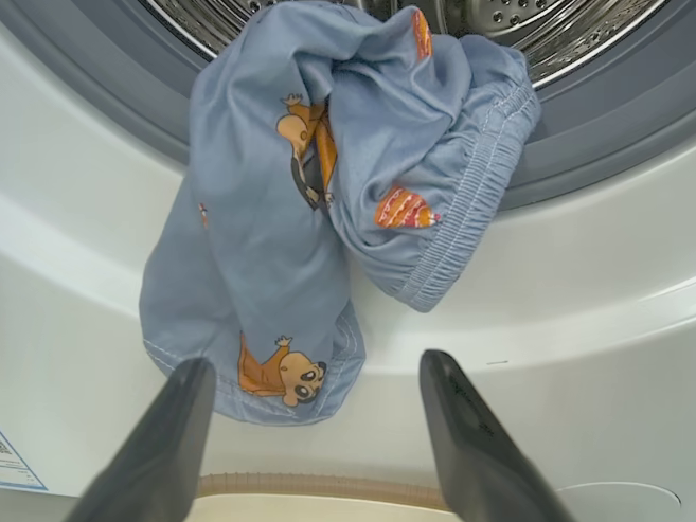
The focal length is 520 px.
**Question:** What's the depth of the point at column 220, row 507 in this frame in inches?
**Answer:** 12.0 in.

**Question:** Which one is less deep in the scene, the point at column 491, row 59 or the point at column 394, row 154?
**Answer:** The point at column 394, row 154.

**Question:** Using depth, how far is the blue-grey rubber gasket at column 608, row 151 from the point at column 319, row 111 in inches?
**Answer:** 4.2 in.

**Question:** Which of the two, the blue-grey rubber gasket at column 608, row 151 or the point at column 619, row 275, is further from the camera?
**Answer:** The point at column 619, row 275.

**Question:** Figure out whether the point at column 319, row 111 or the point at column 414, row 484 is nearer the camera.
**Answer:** The point at column 319, row 111.

